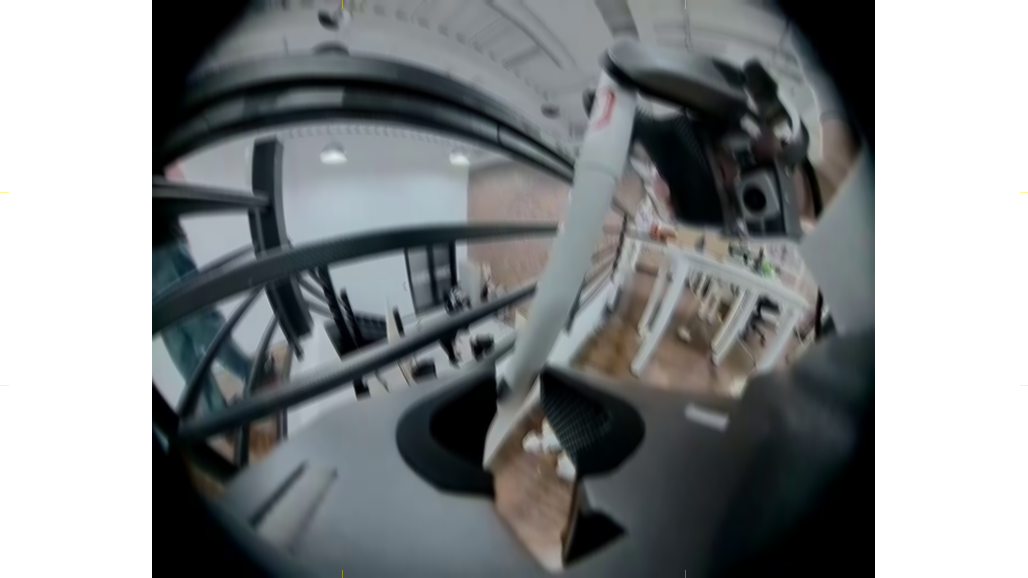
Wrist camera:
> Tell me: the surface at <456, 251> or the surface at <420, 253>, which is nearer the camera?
surface at <420, 253>
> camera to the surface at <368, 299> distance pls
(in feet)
13.8
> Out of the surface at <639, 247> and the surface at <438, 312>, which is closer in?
surface at <639, 247>
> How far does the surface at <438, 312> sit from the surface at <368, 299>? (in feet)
8.5
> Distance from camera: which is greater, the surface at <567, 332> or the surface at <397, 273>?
surface at <397, 273>
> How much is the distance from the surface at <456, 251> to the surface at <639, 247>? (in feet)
19.3
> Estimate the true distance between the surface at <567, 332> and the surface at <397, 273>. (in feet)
18.3
